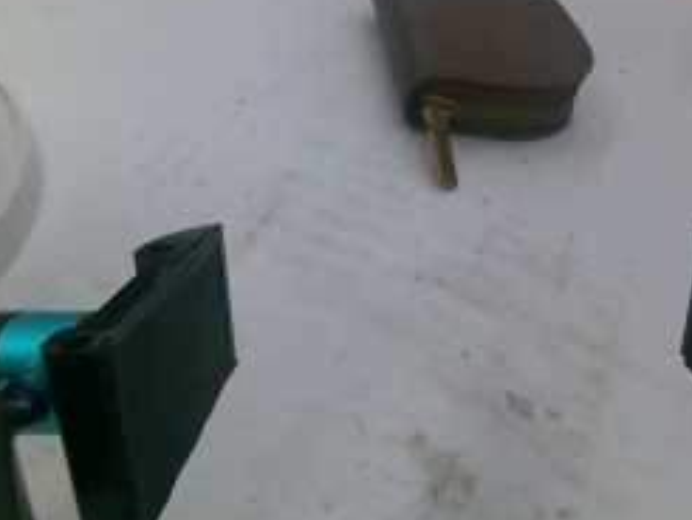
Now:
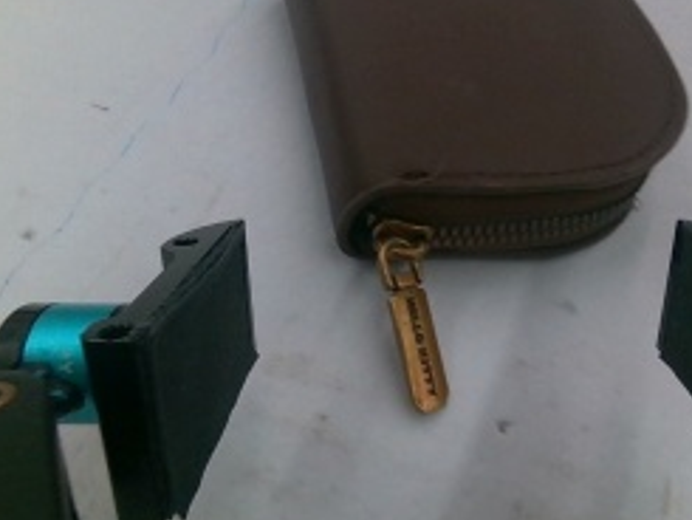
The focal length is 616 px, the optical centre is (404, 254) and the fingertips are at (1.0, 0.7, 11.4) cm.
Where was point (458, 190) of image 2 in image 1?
[469, 80]
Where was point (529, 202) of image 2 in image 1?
[506, 94]
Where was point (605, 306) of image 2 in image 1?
[548, 165]
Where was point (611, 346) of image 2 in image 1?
[548, 192]
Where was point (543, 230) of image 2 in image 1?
[516, 113]
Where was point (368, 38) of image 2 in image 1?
[424, 18]
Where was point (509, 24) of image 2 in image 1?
[501, 18]
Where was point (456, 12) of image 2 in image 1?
[471, 11]
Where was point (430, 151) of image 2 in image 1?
[454, 61]
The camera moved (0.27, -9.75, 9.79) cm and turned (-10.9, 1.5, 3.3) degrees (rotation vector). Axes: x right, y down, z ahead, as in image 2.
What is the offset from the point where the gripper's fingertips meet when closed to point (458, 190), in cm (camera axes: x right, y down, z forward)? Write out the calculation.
Match in image 1: (469, 80)
Lens distortion: small
Corrected for the turn = (469, 80) rotated by (10.9, -1.5, -3.3) degrees = (443, -58)
Shift in y = -58 − 190 = -248 px
Pixels from centre = -58 − 254 = -312 px
Depth = (focal length × move down − pixels from centre × move ahead) / shift = (616 × (-9.75) − (-312) × 9.79) / (-248) = (-6006 − (-3054.48)) / (-248) = -2951.52 / (-248) = 11.9 cm
Right of the camera = (x − centre x) × depth / focal length = (458 − 404) × 11.9 / 616 = 1.0 cm
Down from the camera = (y − centre y) × depth / focal length = (190 − 254) × 11.9 / 616 = -1.2 cm
Offset = (right, down, depth) − fingertips = (1.0, -1.2, 11.9) − (1.0, 0.7, 11.4) = (0.0, -1.9, 0.5) cm
Is that point where the fingertips would close? maybe
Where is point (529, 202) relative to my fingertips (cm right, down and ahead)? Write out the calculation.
Match in image 1: (506, 94)
Lens distortion: small
Corrected for the turn = (506, 94) rotated by (10.9, -1.5, -3.3) degrees = (483, -44)
Shift in y = -44 − 202 = -246 px
Pixels from centre = -44 − 254 = -298 px
Depth = (focal length × move down − pixels from centre × move ahead) / shift = (616 × (-9.75) − (-298) × 9.79) / (-246) = (-6006 − (-2917.42)) / (-246) = -3088.58 / (-246) = 12.6 cm
Right of the camera = (x − centre x) × depth / focal length = (529 − 404) × 12.6 / 616 = 2.6 cm
Down from the camera = (y − centre y) × depth / focal length = (202 − 254) × 12.6 / 616 = -1.1 cm
Offset = (right, down, depth) − fingertips = (2.6, -1.1, 12.6) − (1.0, 0.7, 11.4) = (1.6, -1.8, 1.2) cm
Is that point where the fingertips would close? no
